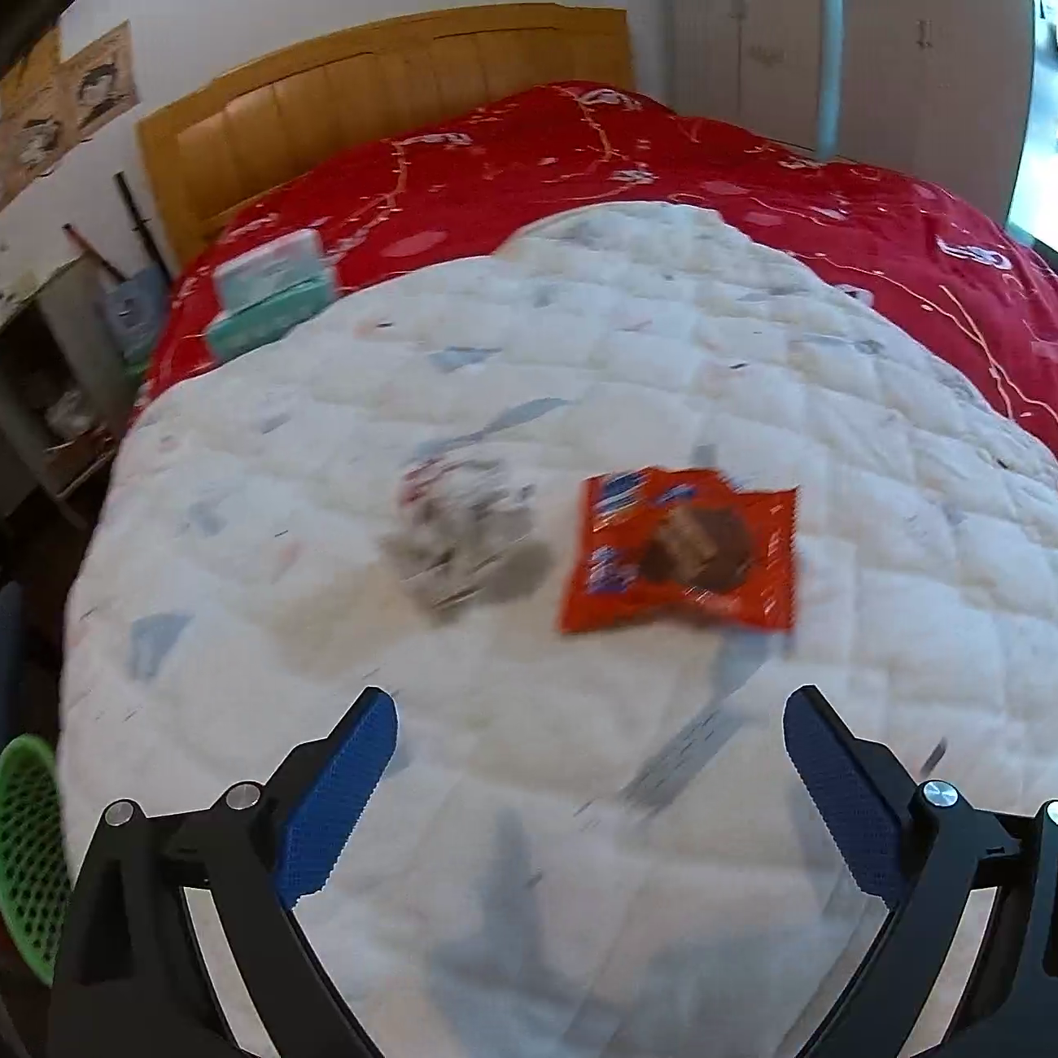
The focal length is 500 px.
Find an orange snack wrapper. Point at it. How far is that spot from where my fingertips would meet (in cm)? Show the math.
Where the fingertips would meet: at (590, 691), depth ~ 12.9 cm
Orange snack wrapper: at (671, 541), depth ~ 19.7 cm
Ahead = object depth - fingertip depth = 19.7 - 12.9 = 6.8 cm
Right of the fingertips ~ 3.3 cm
Down from the fingertips ~ -4.1 cm
Total distance = sqrt(ahead**2 + right**2 + down**2) = sqrt(6.8**2 + 3.3**2 + (-4.1)**2) = 8.6 cm
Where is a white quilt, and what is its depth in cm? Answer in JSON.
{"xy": [508, 905], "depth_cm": 13.6}
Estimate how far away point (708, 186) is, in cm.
71.7
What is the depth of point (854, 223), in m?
0.63
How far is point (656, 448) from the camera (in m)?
0.27
